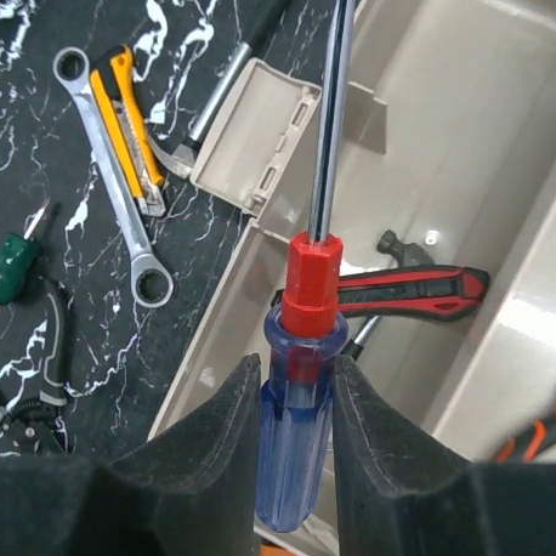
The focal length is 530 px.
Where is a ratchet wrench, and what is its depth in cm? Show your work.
Location: (151, 278)
Opposite edges: (67, 47), (160, 306)
Apparent size = √((160 − 67)² + (306 − 47)²) = 275 px
Real size ≈ 23.4 cm
Distance from the camera = focal length × real size / apparent size = 530 × 23.4 / 275 = 45.1 cm
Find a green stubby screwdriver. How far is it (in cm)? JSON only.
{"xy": [5, 272], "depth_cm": 42.1}
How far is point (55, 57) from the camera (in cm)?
44.9
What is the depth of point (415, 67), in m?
0.410
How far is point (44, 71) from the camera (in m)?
0.451
